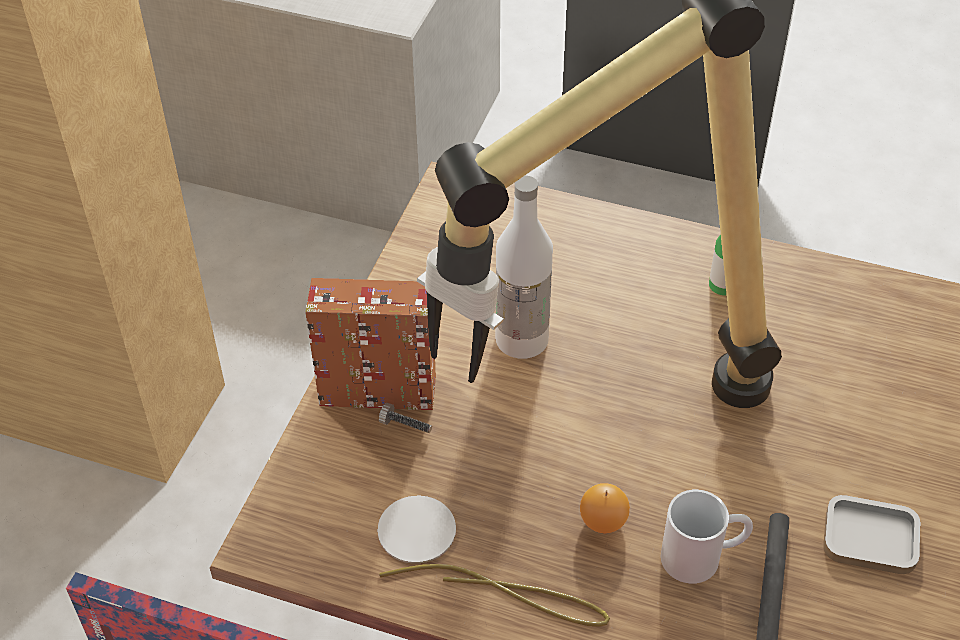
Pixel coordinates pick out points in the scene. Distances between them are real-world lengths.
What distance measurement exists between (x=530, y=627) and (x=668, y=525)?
20.8 cm

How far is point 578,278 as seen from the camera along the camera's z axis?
208.3 cm

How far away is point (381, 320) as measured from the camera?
5.858 feet

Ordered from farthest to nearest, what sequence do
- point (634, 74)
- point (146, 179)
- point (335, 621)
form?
point (335, 621) > point (146, 179) > point (634, 74)

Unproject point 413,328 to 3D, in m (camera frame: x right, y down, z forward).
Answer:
(-0.085, 0.011, 1.794)

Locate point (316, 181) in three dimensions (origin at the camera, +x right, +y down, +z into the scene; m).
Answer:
(-0.376, -0.318, 3.218)

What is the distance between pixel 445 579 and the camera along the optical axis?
1.738 m

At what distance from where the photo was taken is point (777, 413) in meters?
1.914

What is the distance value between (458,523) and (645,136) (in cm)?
173.9

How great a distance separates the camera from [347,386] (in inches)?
74.42

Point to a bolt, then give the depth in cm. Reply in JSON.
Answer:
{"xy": [397, 417], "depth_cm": 189.0}

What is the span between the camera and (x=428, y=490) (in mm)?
1833

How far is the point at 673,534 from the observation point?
1686 millimetres

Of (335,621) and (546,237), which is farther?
(335,621)

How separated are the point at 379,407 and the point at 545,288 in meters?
0.280

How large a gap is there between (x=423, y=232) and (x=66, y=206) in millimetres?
581

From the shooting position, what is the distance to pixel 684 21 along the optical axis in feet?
4.660

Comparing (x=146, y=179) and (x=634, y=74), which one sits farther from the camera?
(x=146, y=179)
